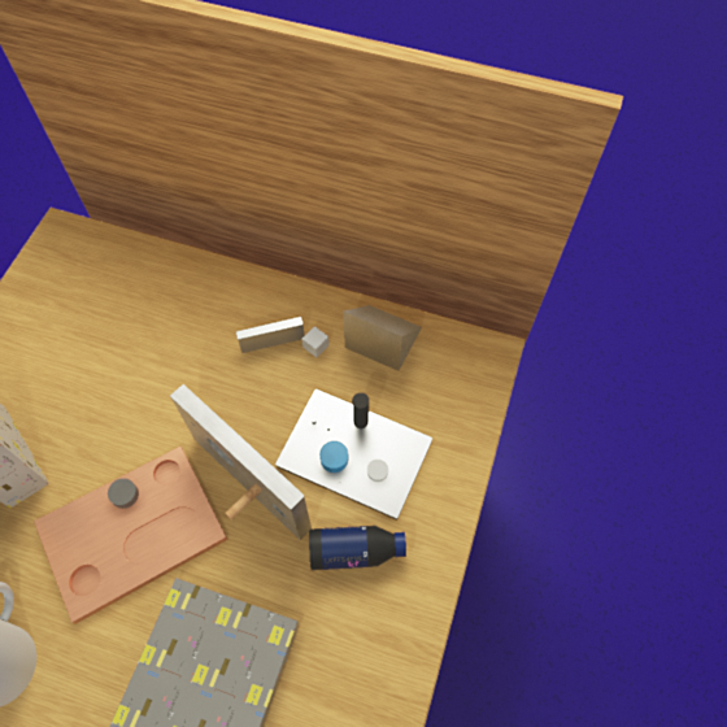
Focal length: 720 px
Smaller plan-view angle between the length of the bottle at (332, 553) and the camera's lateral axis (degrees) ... 3°
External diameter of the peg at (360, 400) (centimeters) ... 2.2 cm
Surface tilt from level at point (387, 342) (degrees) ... 90°
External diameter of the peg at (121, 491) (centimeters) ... 3.6 cm
